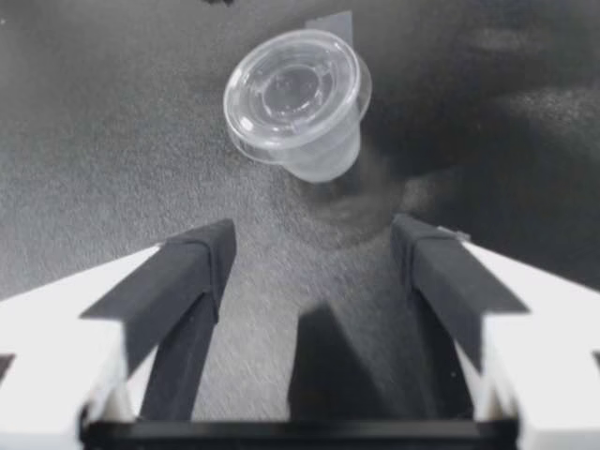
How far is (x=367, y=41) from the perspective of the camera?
21.3cm

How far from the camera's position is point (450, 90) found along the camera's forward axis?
0.190 m

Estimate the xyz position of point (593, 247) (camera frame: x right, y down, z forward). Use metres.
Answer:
(0.075, 0.004, 0.152)

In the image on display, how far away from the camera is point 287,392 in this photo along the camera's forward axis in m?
0.161

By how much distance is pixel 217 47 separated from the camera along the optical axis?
0.241 meters

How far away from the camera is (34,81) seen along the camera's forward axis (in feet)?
0.904

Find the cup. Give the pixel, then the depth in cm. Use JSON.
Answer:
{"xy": [298, 101], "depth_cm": 14.8}

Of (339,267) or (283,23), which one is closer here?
(339,267)

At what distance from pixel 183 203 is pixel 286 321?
6.2 cm

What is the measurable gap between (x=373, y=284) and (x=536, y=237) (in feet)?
0.148

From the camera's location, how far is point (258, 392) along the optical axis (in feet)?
0.539

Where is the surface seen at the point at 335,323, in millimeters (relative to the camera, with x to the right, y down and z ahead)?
(11, 25, 166)

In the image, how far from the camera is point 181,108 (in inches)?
9.12

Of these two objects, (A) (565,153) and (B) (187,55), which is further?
(B) (187,55)

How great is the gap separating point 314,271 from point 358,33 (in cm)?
9.5

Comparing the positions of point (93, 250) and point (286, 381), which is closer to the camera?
point (286, 381)

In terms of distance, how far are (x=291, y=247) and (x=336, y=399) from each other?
0.049 meters

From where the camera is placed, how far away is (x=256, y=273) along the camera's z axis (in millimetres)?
183
